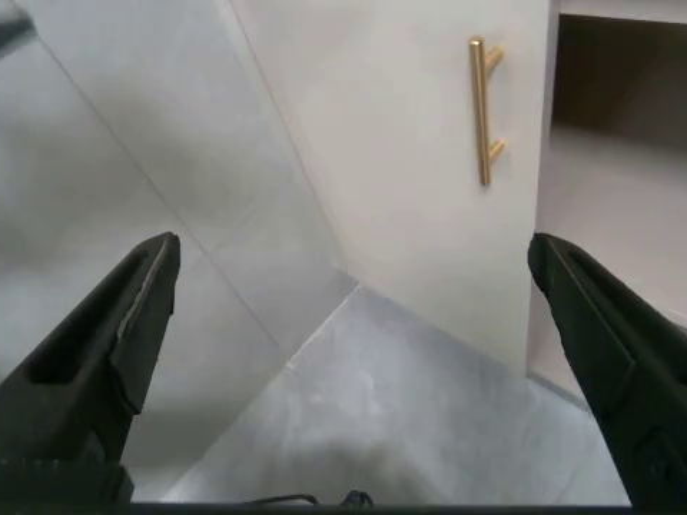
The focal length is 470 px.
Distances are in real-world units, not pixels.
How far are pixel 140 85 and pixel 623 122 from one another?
0.618 m

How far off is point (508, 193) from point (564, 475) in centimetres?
56.2

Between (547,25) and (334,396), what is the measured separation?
2.707 feet

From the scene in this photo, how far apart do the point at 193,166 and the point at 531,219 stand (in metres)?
0.434

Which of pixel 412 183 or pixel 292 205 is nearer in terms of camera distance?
pixel 412 183

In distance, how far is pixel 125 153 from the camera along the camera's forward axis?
0.560 m

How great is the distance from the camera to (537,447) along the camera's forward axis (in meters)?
0.793

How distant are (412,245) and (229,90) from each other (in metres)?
0.318

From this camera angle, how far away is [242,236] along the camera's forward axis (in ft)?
2.421

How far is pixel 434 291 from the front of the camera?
0.646 metres

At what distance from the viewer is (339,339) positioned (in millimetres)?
1043

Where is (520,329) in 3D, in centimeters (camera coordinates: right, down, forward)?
(21.1, 8.7, 56.6)

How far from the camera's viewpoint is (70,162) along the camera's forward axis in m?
0.523

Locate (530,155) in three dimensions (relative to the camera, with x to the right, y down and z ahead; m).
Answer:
(0.148, -0.081, 0.376)

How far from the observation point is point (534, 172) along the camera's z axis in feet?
1.267

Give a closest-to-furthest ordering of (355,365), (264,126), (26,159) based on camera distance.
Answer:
(26,159), (264,126), (355,365)

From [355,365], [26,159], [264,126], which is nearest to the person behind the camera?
[26,159]

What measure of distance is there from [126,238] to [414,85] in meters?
0.421

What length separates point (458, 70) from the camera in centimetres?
36.1

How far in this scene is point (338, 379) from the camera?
996 mm

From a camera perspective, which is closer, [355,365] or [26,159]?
[26,159]

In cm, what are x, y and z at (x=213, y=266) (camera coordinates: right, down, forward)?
(-20.3, 1.5, 72.4)

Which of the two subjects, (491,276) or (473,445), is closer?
(491,276)
